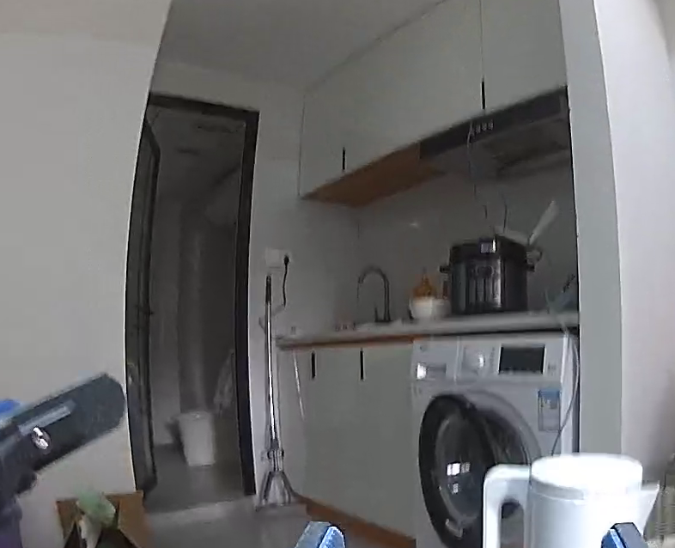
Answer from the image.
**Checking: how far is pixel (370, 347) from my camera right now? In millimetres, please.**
From the lens, pixel (370, 347) is about 2090mm away.

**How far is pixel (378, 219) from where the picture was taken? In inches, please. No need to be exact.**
Relative to the camera, pixel (378, 219) sits at a depth of 117in.

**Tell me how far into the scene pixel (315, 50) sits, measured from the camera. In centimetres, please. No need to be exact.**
Measured from the camera, pixel (315, 50) is 266cm away.

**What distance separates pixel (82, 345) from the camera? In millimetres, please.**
The z-distance from the camera to pixel (82, 345) is 1708mm.

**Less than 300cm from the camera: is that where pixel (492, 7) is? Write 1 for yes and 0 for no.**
1

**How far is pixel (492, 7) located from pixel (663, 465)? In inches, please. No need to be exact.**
The distance from pixel (492, 7) to pixel (663, 465) is 72in.

